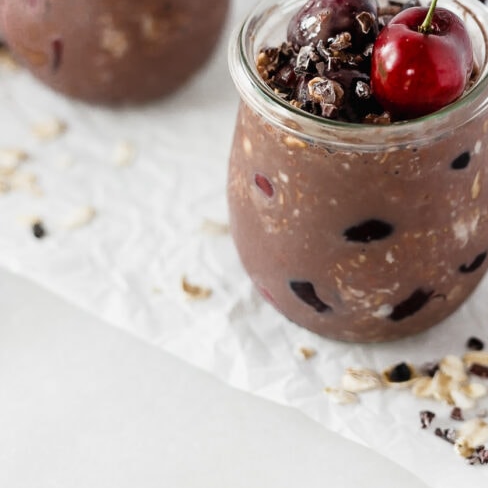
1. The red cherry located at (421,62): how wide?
2.5 cm
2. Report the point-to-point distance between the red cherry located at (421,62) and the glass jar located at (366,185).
3.7 cm
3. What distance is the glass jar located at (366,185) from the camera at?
43.9 cm
